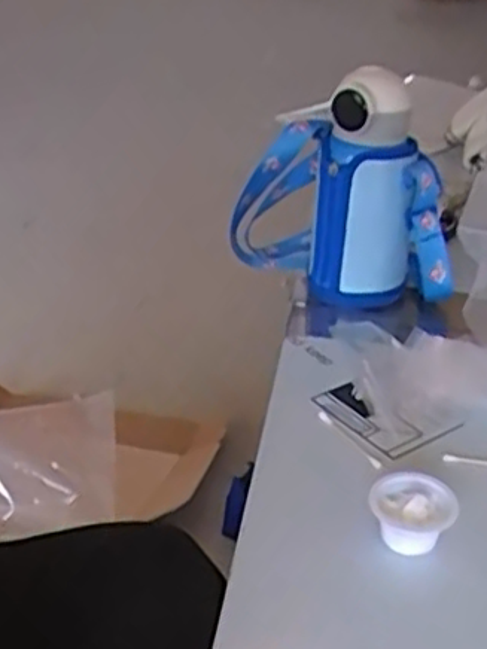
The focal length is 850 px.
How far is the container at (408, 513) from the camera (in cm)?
54.1
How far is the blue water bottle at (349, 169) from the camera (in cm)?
80.2
